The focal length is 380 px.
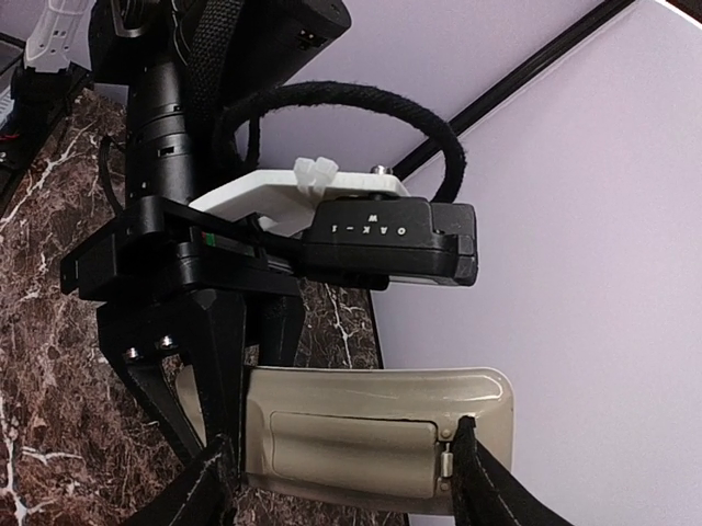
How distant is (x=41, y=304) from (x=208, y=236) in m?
0.401

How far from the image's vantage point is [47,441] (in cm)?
28.9

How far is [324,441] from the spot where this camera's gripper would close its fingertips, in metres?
0.018

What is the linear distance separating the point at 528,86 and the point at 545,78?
0.046 meters

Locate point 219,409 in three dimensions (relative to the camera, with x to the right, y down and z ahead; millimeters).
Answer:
(-41, 49, 116)

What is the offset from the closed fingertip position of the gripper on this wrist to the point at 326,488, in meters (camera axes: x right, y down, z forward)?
(-0.005, 0.021, 0.014)

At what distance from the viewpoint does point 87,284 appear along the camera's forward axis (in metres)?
0.111

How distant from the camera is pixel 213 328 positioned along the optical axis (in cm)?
11.3

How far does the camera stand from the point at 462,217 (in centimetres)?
10.8

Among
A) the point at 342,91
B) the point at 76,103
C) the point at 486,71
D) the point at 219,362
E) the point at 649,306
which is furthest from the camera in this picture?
the point at 486,71

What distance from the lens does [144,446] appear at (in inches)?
14.49

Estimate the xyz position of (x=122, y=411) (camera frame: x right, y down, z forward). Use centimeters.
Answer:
(-25.9, 17.5, 37.1)

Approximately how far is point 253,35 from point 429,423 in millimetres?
141

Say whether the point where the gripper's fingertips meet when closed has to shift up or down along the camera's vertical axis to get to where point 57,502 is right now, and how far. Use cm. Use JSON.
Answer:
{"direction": "down", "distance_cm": 20.0}

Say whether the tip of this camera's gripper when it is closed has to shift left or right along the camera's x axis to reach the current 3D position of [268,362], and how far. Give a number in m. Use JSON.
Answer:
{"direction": "left", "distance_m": 0.030}

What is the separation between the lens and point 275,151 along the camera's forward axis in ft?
2.710

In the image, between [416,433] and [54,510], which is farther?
[54,510]

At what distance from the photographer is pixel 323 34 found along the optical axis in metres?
0.123

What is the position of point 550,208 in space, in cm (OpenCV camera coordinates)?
(37.4, -9.8, 59.6)

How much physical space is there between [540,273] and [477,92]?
0.445m

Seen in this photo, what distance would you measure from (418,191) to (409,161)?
8.3cm

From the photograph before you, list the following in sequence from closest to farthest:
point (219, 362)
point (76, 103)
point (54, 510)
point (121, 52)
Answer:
1. point (219, 362)
2. point (121, 52)
3. point (54, 510)
4. point (76, 103)

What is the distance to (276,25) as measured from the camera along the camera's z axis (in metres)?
0.114

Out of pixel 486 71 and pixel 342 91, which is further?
pixel 486 71

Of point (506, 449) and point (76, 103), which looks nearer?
point (506, 449)

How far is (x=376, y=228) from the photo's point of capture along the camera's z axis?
107 millimetres

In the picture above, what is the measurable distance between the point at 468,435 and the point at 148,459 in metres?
0.423
